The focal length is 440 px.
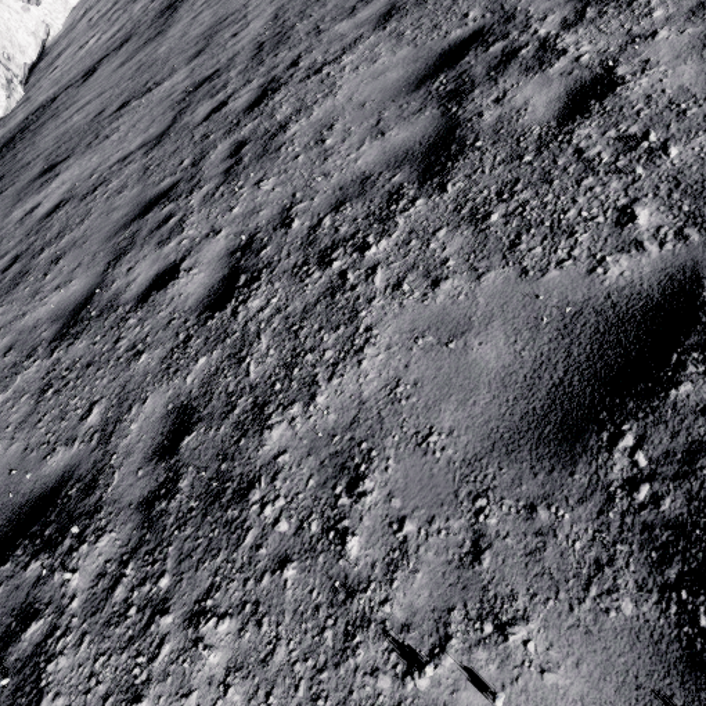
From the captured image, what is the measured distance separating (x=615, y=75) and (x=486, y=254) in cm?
194

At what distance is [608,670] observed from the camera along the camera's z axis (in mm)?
1488

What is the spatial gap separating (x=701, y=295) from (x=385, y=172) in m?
2.63

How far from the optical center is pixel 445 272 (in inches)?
113

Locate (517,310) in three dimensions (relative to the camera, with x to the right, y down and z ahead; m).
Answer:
(0.92, -0.24, 2.46)

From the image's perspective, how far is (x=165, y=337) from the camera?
3.85 meters

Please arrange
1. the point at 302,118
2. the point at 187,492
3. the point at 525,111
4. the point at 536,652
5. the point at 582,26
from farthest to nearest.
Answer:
the point at 302,118, the point at 582,26, the point at 525,111, the point at 187,492, the point at 536,652

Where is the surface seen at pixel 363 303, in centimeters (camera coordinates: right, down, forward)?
(7, -34, 303)

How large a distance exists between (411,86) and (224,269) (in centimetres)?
279

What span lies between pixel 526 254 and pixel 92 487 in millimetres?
3286

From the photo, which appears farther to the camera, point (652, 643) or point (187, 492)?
point (187, 492)

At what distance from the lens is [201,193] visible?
536 cm

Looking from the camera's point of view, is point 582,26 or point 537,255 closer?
point 537,255

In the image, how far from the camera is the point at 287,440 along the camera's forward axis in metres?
2.63

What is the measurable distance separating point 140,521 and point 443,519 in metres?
1.89

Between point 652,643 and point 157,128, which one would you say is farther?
point 157,128

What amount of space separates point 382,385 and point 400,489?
63 centimetres

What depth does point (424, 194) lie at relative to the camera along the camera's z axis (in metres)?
3.45

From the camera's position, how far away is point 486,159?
3.37 metres

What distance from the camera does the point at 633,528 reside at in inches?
66.0

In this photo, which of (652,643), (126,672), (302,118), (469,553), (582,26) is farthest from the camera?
(302,118)

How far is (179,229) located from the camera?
5030mm

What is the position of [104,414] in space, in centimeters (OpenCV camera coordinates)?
(-197, 49, 357)
